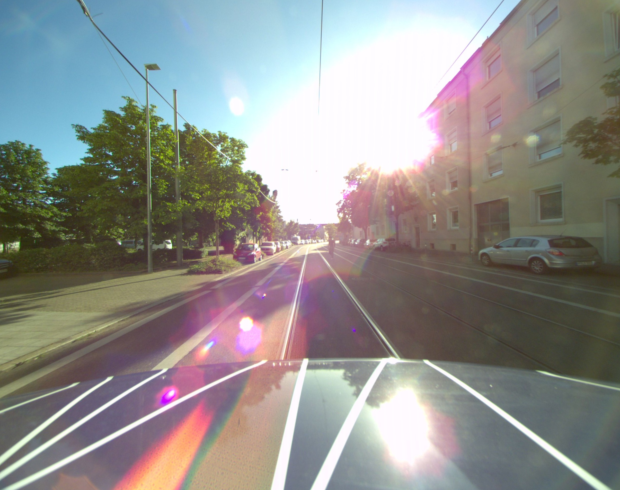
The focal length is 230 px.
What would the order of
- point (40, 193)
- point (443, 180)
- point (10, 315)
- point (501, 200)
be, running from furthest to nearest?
point (40, 193) → point (443, 180) → point (501, 200) → point (10, 315)

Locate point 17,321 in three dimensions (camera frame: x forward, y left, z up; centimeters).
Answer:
(515, 653, -171)

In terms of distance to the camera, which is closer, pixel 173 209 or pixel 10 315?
pixel 10 315

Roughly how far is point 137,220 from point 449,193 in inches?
889

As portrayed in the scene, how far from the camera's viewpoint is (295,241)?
67377mm

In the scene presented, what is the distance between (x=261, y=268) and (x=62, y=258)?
9.60m

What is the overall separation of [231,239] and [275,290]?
57.9 ft

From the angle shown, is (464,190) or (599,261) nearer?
(599,261)

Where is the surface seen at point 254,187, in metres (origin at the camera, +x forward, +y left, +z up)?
(13.31, 3.20, 3.29)

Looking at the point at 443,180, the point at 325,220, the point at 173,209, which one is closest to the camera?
the point at 173,209

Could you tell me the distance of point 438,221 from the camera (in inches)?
862

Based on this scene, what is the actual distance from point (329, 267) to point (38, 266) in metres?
14.5

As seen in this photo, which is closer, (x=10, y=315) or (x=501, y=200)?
(x=10, y=315)

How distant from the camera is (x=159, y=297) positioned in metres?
7.44

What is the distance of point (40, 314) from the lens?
224 inches

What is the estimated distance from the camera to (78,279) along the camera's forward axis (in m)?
10.6

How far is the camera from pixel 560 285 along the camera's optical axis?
7666mm

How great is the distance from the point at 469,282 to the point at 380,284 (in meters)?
3.09

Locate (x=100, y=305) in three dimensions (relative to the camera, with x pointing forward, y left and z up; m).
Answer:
(6.49, 5.88, -1.69)

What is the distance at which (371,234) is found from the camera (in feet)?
150

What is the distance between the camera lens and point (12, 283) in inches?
393

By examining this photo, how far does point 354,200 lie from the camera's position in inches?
1376

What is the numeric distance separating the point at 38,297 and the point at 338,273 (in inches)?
424
